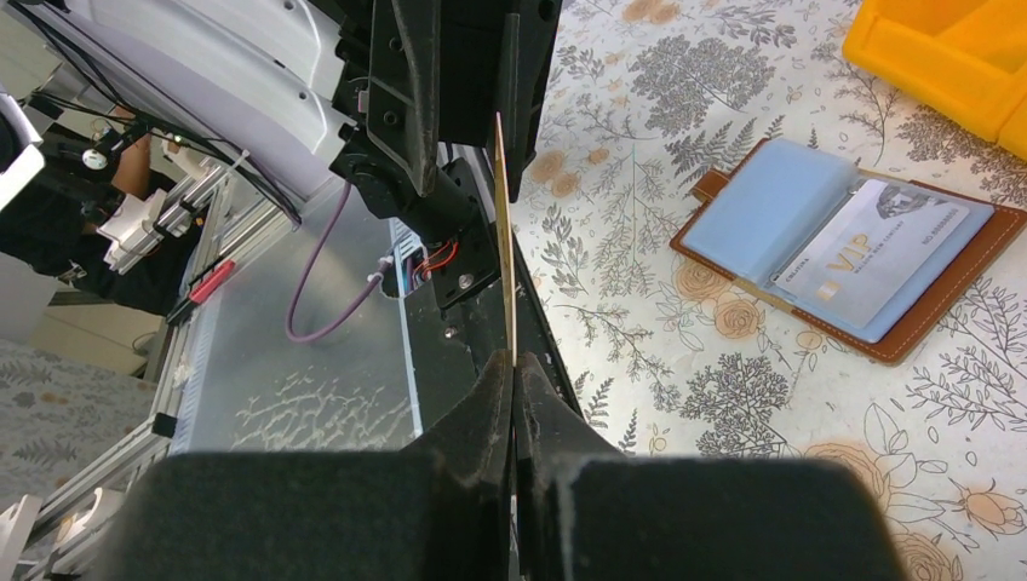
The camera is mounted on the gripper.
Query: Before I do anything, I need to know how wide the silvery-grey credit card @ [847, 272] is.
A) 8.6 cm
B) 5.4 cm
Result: B
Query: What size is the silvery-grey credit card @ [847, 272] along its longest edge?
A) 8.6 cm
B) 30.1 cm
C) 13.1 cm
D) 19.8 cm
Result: A
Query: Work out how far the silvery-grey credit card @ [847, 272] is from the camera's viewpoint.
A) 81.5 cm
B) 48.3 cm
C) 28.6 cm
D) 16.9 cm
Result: C
